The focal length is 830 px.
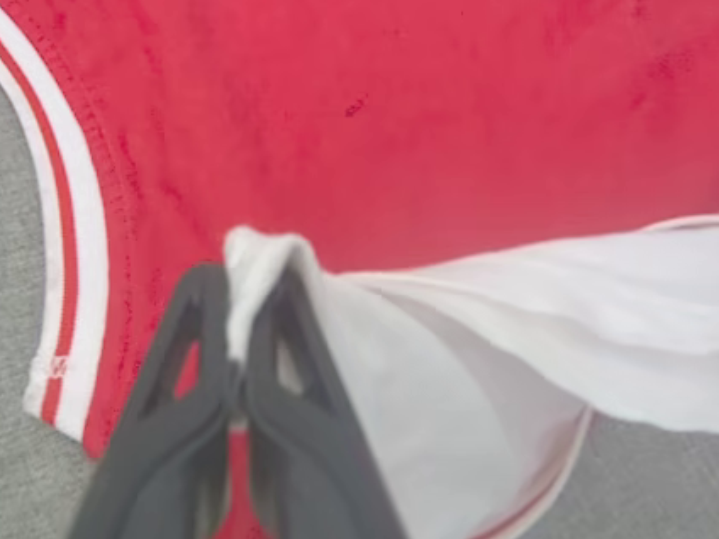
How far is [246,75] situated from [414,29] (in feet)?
0.198

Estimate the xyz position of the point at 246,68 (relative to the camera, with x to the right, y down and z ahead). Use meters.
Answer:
(-0.034, -0.062, 0.249)

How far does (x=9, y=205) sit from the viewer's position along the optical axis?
0.718 ft

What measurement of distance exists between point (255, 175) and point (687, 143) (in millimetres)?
138

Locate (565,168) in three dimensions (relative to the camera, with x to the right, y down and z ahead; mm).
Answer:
(61, -31, 256)

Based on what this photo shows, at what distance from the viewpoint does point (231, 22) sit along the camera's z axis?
258mm

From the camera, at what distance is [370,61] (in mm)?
261

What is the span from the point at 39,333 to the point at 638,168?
181 millimetres

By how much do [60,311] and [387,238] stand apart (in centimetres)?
8.9

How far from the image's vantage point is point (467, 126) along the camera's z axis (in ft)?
0.839

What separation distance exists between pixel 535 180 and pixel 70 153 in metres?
0.135

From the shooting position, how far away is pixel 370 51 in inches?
10.37

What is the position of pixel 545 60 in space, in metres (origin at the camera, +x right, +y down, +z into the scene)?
(0.060, -0.069, 0.275)

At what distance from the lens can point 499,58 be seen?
0.272m

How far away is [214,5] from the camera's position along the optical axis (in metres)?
0.261

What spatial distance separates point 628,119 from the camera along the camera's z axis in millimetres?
270

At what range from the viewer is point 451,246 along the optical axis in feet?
0.769
